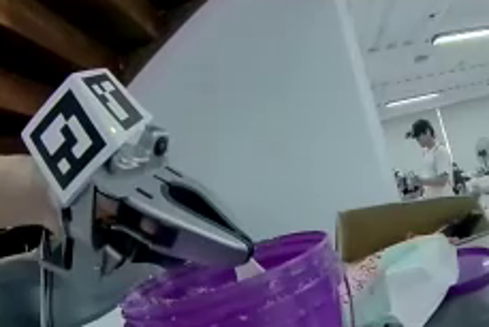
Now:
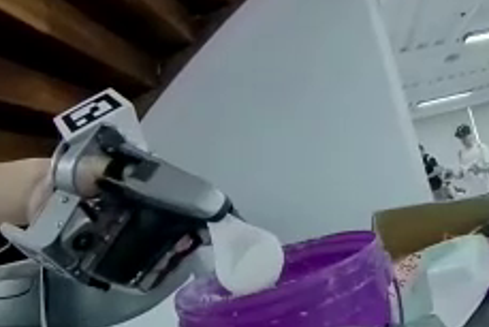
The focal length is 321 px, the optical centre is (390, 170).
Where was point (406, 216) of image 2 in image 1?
[371, 216]
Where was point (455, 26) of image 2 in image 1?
[424, 27]
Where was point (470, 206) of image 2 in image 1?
[435, 205]
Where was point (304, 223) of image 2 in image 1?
[269, 224]
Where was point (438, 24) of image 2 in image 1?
[407, 25]
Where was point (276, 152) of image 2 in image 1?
[241, 152]
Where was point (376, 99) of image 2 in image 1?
[343, 98]
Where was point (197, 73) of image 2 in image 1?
[160, 70]
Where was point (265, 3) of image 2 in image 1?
out of view
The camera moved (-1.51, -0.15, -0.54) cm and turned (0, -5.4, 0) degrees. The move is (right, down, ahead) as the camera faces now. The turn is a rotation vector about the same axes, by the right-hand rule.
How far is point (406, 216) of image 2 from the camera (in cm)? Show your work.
Match in image 1: (371, 216)
Lens distortion: small
Without the rotation = (371, 216) rotated by (0, 5.4, 0) degrees = (401, 216)
Disparity in x = 401 − 406 = -5 px, too small to triangulate
Depth ≈ 110.0 cm
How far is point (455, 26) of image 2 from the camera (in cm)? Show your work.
Match in image 1: (424, 27)
Lens distortion: too large to triangulate
Depth ≈ 354.9 cm
